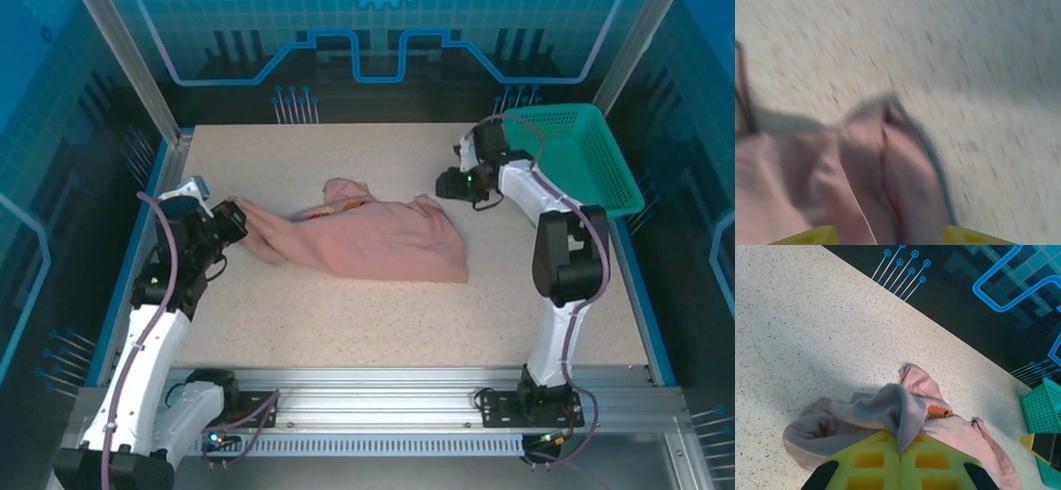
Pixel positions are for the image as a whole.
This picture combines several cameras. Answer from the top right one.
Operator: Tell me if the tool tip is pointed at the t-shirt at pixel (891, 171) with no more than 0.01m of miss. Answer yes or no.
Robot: No.
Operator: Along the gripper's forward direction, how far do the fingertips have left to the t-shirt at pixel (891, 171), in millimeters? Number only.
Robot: 84
